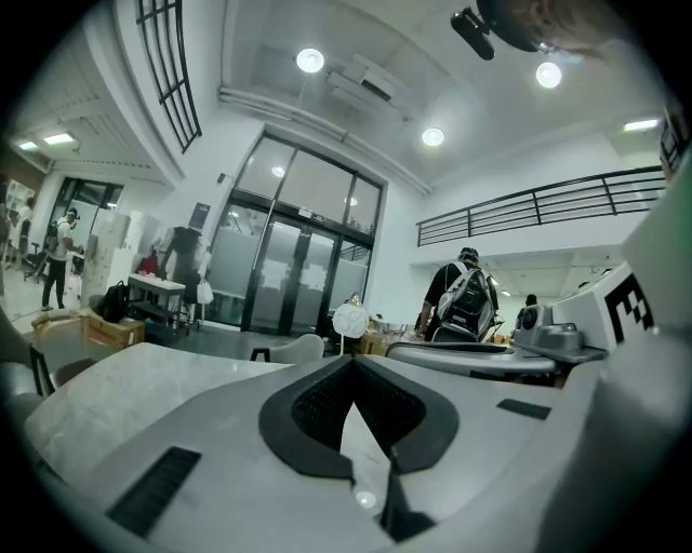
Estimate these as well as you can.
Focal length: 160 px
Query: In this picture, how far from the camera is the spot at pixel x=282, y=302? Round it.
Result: 3.15 m.
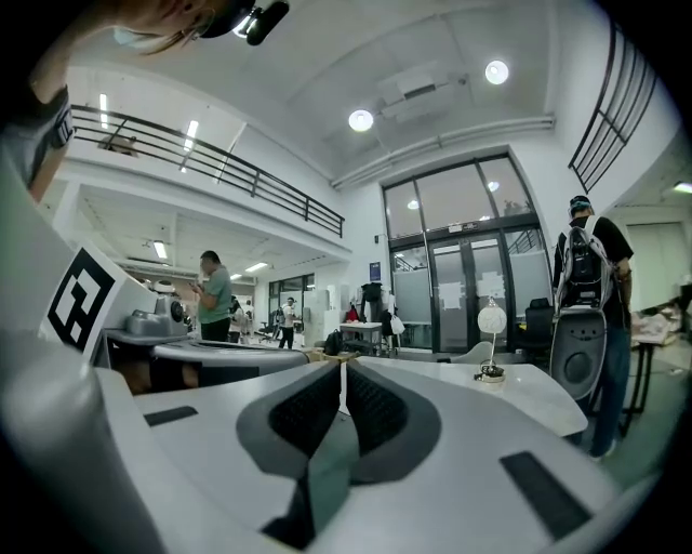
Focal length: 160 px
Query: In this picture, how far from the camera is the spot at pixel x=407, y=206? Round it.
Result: 3.86 m.
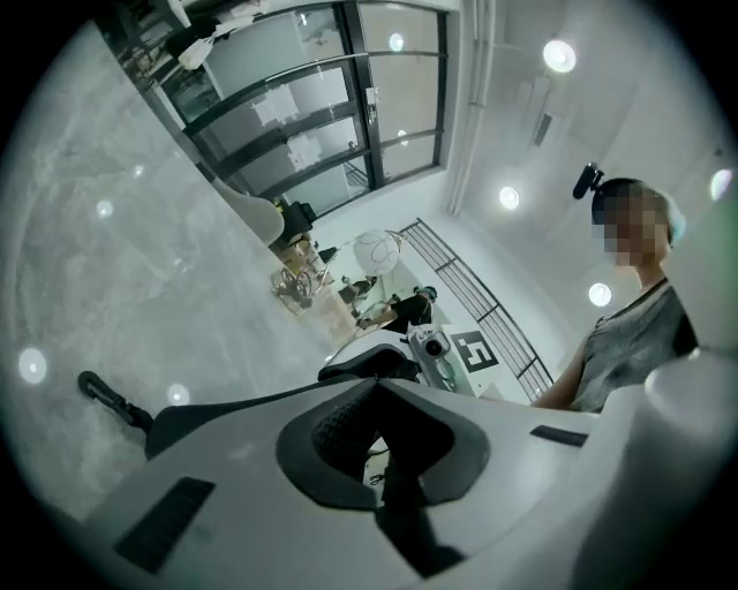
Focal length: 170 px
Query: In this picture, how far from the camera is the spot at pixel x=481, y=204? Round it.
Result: 3.82 m.
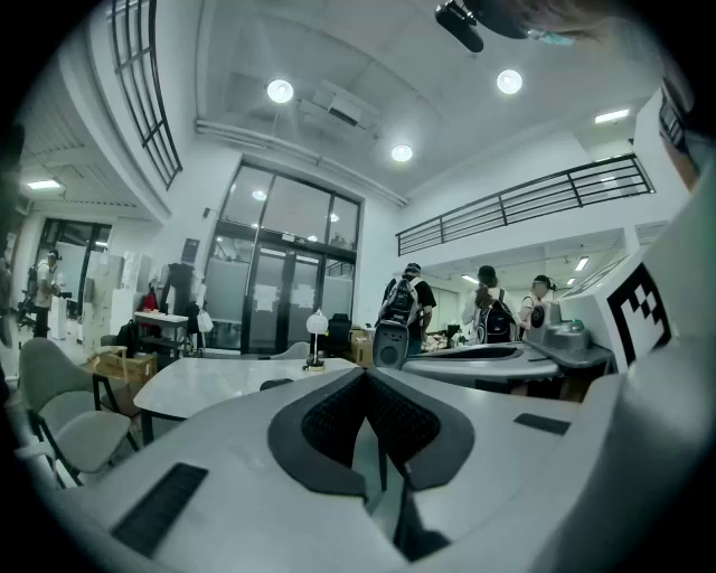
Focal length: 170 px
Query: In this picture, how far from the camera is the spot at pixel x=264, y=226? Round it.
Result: 3.42 m.
